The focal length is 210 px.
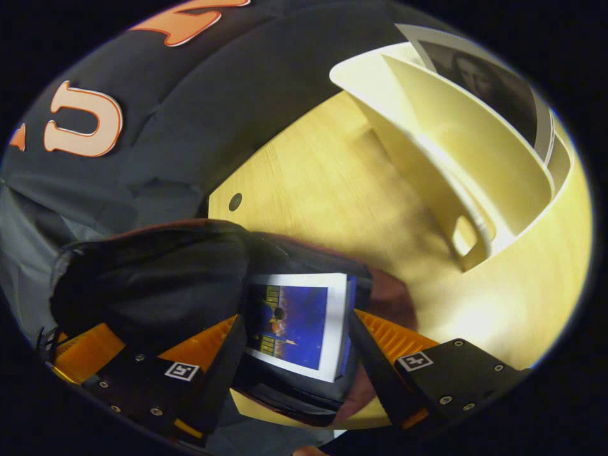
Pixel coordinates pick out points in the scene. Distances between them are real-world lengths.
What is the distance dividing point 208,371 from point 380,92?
0.32 metres

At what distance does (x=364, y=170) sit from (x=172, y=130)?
43.2cm

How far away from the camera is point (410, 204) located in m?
0.26

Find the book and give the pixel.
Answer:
(299, 323)

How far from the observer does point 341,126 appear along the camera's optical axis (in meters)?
0.39

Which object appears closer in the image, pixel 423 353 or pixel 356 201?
pixel 423 353

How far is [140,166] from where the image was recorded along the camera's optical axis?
15.84 inches

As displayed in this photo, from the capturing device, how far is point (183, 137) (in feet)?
1.25

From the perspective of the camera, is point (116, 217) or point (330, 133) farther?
point (116, 217)

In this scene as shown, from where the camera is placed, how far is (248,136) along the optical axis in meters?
0.47

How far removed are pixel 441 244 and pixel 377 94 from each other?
0.23m

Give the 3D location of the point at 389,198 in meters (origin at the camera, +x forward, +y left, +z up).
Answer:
(0.282, -0.129, 0.050)

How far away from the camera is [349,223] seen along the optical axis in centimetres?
31.1

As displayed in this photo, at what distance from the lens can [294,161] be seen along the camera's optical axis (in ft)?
1.45

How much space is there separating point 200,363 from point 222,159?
0.56 m

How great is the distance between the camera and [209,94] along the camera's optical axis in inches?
11.76

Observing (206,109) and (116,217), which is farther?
(116,217)

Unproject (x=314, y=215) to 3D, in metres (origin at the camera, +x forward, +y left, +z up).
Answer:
(0.358, -0.019, 0.025)
